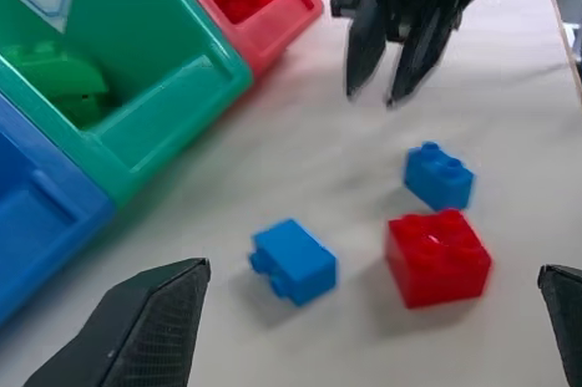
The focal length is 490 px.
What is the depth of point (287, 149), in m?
0.265
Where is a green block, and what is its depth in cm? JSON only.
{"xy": [126, 141], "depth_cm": 20.5}
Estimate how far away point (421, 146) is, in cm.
24.0
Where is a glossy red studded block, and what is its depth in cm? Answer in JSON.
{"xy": [436, 258], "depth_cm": 18.3}
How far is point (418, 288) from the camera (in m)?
0.183
